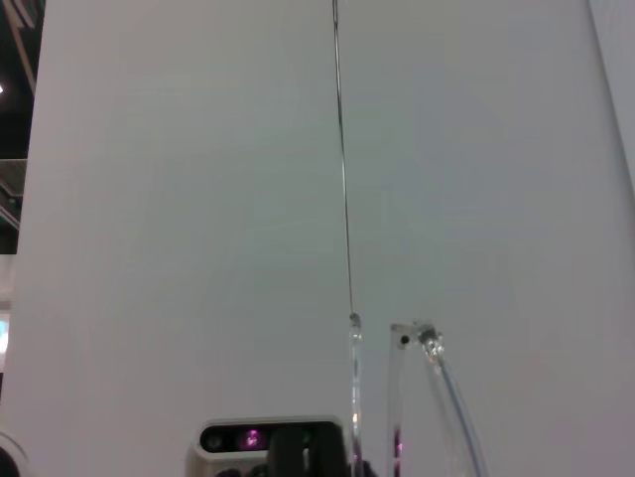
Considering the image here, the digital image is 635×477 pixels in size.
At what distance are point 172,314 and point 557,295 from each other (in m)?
0.45

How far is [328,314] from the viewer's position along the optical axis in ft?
2.30

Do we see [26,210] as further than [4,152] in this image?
No

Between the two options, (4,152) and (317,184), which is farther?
(4,152)

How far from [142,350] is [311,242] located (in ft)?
0.76

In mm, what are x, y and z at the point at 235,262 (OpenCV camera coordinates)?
(-106, 27, 718)

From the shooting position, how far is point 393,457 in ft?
2.16

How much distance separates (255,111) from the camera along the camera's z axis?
2.485 feet

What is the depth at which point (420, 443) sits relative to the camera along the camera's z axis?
0.66 m

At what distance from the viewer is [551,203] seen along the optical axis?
72.6 cm

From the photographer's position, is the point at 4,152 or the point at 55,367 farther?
the point at 4,152

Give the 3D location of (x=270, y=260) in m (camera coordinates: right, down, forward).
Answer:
(-0.064, 0.025, 0.718)

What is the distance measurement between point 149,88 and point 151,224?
0.579 ft

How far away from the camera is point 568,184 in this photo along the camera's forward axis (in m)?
0.73

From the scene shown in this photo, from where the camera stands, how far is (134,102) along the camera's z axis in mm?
766

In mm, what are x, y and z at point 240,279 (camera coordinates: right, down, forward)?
(-99, 47, 713)

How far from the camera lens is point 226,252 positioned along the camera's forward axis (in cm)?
72.1

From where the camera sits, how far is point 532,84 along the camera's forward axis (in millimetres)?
761

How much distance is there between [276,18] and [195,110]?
6.35 inches

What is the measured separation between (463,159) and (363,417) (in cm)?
33.0

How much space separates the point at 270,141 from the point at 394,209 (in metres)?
0.18
